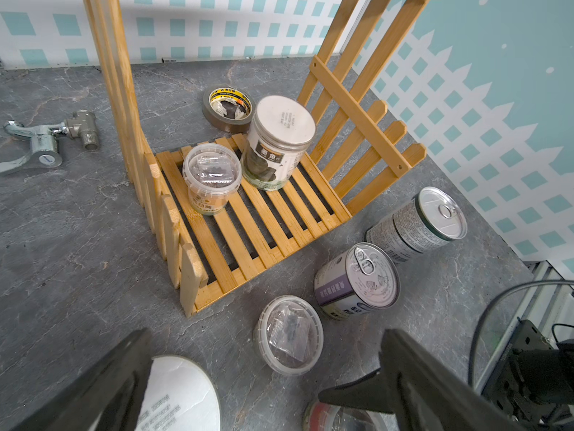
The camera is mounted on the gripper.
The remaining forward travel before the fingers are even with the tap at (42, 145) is 23.0 centimetres.
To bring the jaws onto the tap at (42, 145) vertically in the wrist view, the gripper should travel 2.1 centimetres up.
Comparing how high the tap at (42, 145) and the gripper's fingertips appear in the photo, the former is higher.
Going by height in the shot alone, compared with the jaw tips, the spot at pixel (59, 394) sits lower.
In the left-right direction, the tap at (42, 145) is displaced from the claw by 26.8 centimetres left.
